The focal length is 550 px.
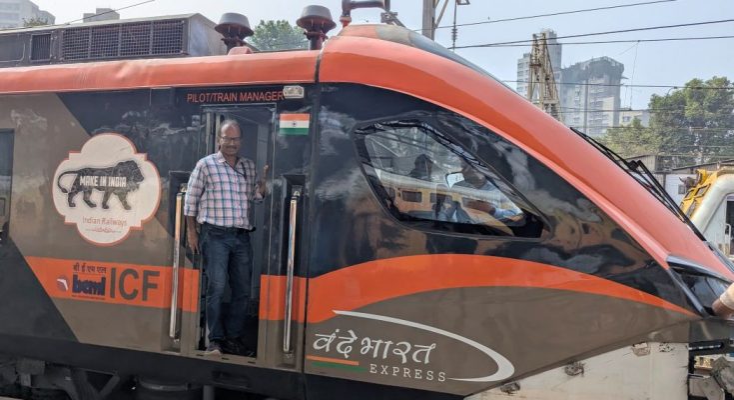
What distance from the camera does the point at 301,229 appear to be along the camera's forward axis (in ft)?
10.6

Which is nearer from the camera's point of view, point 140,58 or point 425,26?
point 140,58

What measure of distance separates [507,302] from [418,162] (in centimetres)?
90

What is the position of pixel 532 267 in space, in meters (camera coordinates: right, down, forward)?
(0.86, 0.35, 2.83)

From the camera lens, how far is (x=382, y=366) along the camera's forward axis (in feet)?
10.0

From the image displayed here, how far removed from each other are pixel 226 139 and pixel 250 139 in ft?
0.77

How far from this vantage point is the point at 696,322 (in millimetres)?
2656

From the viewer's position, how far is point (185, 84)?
11.7 ft

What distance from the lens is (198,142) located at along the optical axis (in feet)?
11.6

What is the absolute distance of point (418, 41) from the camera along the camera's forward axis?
3.47 meters

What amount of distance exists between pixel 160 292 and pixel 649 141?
55.7 m

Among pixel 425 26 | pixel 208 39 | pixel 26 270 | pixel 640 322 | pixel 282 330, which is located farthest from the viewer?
pixel 425 26

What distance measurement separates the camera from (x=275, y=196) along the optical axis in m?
3.33

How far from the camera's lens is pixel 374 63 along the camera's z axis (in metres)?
3.19

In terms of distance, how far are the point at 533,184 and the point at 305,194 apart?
1.31 meters

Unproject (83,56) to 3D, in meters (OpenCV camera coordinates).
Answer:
(-2.43, -1.23, 4.68)

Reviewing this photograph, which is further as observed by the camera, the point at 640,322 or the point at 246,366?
the point at 246,366

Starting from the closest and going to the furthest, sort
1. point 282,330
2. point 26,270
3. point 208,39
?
point 282,330
point 26,270
point 208,39

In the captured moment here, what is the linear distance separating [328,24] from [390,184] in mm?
1588

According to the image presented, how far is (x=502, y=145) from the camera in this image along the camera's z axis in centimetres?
296

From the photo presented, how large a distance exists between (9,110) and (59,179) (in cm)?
72

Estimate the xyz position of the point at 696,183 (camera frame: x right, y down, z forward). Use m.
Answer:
(6.04, -0.30, 10.00)
